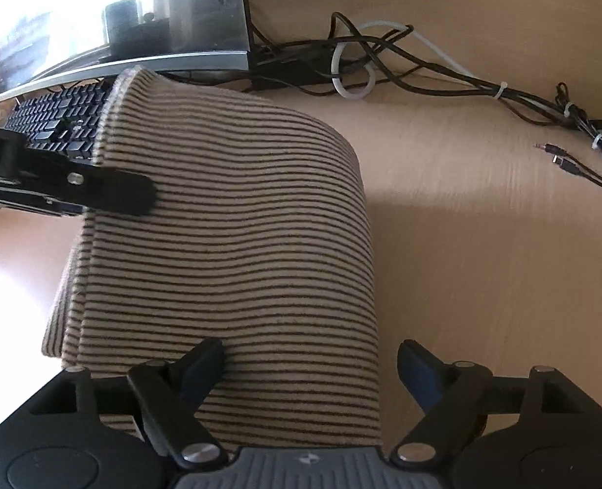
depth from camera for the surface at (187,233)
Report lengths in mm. approximately 150 millimetres
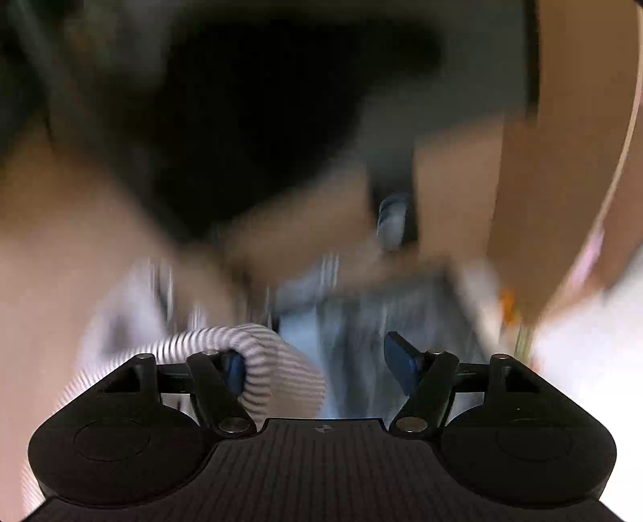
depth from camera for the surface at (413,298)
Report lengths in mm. approximately 630 millimetres
